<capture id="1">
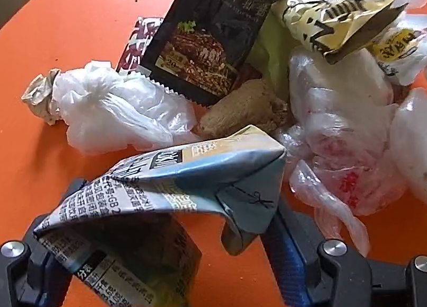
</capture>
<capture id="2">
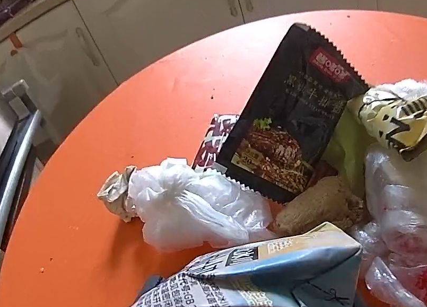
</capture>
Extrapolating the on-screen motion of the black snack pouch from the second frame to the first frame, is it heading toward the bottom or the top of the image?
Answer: the top
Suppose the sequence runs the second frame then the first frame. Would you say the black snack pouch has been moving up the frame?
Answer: yes
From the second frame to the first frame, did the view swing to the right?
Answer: yes
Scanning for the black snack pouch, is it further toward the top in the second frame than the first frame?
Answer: no
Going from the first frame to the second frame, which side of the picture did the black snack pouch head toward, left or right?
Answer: right
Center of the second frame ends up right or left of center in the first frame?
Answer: left
